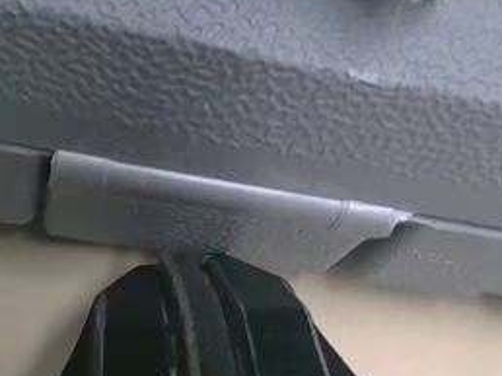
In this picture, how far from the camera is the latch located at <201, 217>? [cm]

The camera is 8.6 cm from the latch located at <201, 217>.

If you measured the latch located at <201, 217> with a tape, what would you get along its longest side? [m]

0.036 m, roughly.

